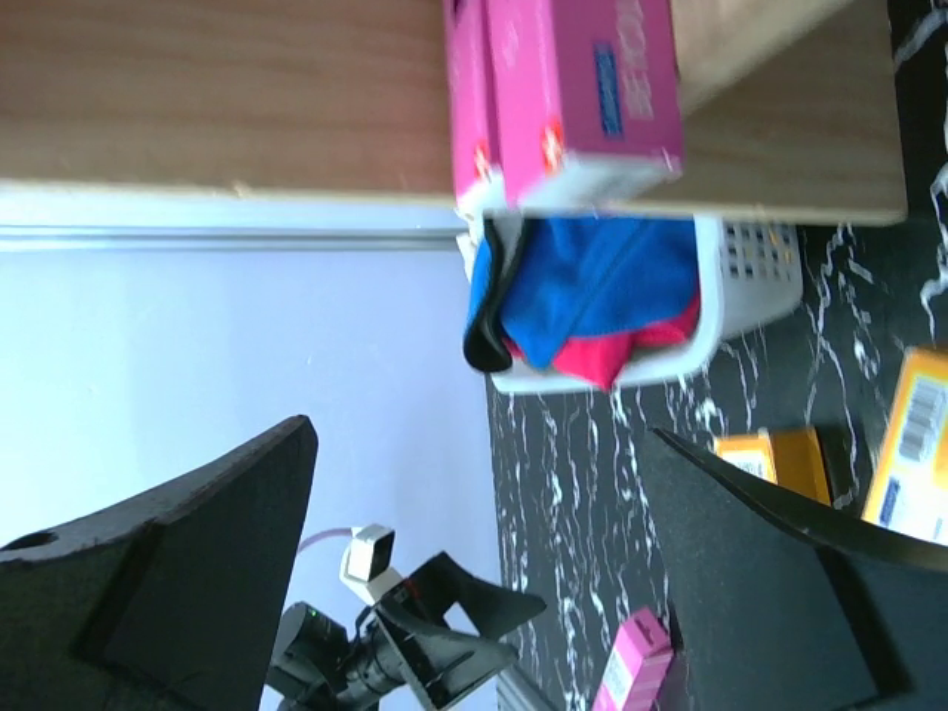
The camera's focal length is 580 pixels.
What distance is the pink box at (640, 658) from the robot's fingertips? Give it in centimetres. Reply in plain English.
I'd put it at 44.4 cm.
